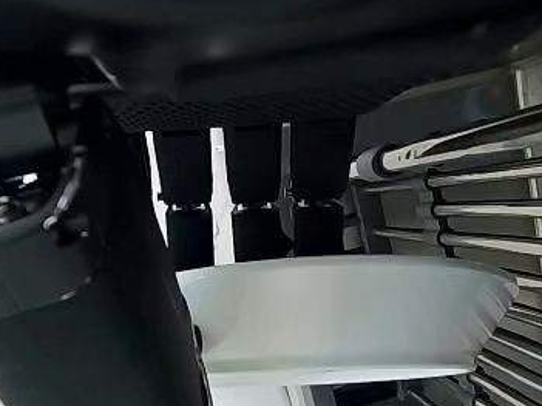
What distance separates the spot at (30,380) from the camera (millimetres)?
58 millimetres
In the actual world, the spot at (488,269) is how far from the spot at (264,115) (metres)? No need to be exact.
0.08 metres
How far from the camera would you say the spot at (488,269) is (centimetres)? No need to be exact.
14 centimetres
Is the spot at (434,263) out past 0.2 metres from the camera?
no
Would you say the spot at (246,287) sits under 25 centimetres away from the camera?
yes
